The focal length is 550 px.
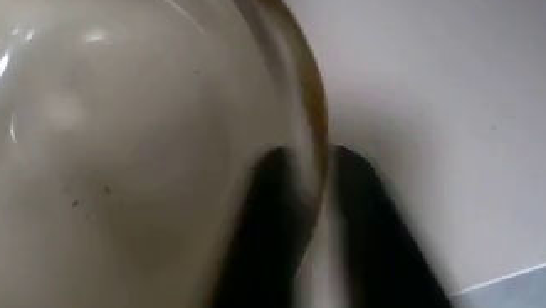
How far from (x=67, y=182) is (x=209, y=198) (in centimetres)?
5.0

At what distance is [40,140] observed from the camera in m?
0.183

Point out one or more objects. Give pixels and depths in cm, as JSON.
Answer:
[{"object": "brown-rimmed dish", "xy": [305, 66], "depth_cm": 17.7}, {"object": "cream bowl", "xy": [24, 126], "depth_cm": 18.2}]

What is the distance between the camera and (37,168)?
0.185 m

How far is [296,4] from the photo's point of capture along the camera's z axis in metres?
0.179

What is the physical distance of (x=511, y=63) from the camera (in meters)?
0.159

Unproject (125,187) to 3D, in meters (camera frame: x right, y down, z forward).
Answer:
(-0.049, 0.011, 0.183)

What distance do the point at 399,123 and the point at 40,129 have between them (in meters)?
0.116

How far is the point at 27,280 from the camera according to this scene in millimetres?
177

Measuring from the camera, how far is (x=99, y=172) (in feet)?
0.603

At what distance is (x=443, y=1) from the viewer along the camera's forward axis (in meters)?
0.168

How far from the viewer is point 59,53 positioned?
0.175m

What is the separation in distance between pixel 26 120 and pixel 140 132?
3.9cm

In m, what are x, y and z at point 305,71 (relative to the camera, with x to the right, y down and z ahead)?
(0.010, -0.026, 0.177)

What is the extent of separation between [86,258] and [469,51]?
0.138m
